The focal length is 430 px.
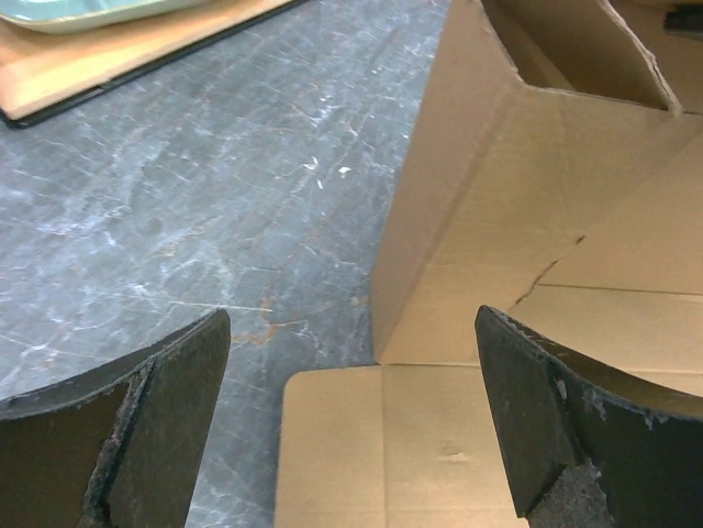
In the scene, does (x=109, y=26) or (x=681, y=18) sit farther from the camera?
(x=109, y=26)

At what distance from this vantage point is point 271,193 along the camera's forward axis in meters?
0.30

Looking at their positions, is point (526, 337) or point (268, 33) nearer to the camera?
point (526, 337)

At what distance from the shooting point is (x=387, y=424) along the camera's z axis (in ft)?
0.79

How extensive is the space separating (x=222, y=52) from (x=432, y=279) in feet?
0.98

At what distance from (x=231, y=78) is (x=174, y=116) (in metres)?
0.06

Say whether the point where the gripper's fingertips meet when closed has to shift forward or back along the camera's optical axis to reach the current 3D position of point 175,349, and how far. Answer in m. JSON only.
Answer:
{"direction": "back", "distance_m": 0.044}

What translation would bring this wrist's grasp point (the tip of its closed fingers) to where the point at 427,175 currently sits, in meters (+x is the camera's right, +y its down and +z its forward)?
(0.028, -0.052, 0.013)

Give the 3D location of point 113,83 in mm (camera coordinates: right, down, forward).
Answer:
(-184, -137, 322)

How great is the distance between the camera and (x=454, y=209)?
14.1 centimetres

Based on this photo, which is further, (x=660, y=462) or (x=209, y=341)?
(x=209, y=341)

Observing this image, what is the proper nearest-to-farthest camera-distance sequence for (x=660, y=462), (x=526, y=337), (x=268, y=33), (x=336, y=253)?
(x=660, y=462) < (x=526, y=337) < (x=336, y=253) < (x=268, y=33)

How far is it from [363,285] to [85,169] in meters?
0.20

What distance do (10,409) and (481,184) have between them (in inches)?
4.80

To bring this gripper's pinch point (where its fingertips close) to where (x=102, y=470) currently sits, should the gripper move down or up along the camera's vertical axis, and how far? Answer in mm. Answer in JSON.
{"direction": "down", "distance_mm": 18}

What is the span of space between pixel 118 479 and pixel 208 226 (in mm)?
219

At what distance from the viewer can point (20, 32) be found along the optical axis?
31.5 centimetres

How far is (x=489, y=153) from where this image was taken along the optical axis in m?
0.12

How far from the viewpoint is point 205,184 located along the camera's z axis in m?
0.30

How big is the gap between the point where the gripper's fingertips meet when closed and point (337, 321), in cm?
11.7

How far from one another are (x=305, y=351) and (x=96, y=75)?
0.26 metres

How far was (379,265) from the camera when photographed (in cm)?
24.9

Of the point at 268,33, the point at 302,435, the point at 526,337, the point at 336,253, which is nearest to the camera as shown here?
the point at 526,337

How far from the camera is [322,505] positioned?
0.22m

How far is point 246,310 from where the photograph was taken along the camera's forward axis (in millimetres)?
260

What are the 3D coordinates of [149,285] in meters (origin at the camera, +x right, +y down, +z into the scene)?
(-0.125, 0.012, 0.258)

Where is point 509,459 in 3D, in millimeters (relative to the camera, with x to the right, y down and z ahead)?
(43, 54, 120)
